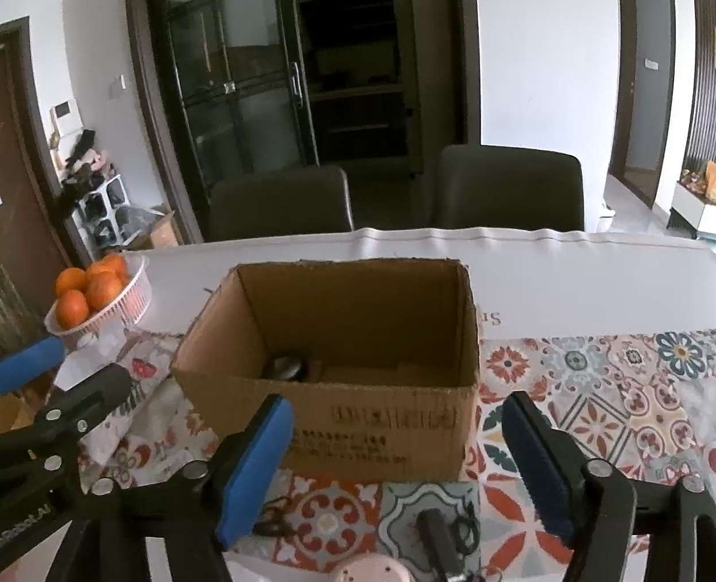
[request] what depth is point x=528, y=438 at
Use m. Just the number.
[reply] 0.08
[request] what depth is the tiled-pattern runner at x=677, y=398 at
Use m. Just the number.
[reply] 0.28
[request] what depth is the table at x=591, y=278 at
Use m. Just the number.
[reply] 0.49
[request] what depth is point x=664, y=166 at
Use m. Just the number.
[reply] 1.86
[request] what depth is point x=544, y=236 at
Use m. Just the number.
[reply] 0.60
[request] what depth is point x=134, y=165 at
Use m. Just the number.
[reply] 1.57
